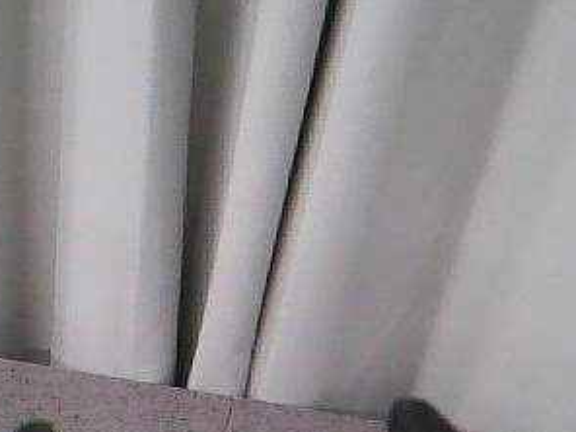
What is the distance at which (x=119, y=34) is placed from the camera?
0.547 meters

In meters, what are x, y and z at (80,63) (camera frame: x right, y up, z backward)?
(-0.125, 0.092, -0.570)

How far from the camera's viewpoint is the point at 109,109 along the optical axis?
57.3 centimetres

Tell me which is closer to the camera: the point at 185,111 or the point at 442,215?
the point at 185,111

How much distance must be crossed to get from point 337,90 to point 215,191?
0.361 ft

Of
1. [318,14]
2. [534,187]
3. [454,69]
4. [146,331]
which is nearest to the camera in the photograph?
[318,14]

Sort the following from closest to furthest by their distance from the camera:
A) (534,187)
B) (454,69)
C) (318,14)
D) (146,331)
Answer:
(318,14) → (454,69) → (534,187) → (146,331)

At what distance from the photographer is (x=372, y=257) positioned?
0.629 metres

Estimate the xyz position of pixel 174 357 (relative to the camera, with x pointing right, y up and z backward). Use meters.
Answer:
(-0.081, -0.101, -0.680)

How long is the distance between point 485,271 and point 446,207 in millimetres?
55

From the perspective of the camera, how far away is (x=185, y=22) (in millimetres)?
548

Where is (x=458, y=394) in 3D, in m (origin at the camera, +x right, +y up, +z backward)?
(0.122, -0.128, -0.704)

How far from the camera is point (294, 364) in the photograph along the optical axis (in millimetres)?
660

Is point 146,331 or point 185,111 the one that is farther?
point 146,331

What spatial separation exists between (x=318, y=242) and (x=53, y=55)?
20.2 cm

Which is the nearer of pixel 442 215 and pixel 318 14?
pixel 318 14

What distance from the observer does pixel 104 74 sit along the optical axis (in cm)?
56.5

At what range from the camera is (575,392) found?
2.155 ft

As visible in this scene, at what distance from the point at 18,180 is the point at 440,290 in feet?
0.983

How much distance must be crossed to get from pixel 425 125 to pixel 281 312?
0.156m

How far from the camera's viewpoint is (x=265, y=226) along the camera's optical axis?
0.607 m

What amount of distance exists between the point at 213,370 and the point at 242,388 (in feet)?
0.085

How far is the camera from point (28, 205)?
0.650 m
